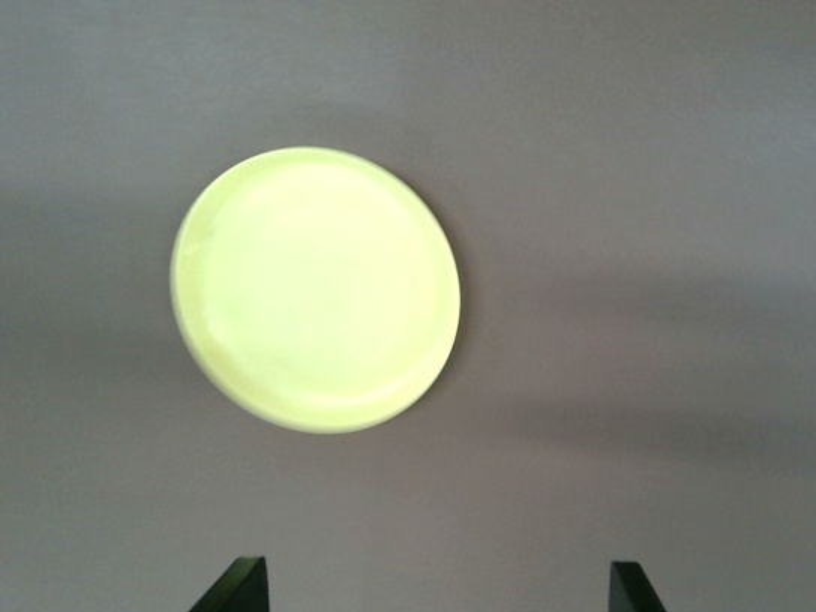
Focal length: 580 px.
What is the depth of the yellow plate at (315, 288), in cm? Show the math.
Physical span ~ 18.8 cm
Edges: (211, 184), (421, 394)
Apparent span = sqrt((421 - 211)**2 + (394 - 184)**2) = 297 px
Depth = focal length * physical span / apparent span = 580 * 18.8 / 297 = 36.7 cm
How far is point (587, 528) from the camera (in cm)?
43.6
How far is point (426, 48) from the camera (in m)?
0.345
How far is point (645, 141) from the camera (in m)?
0.359
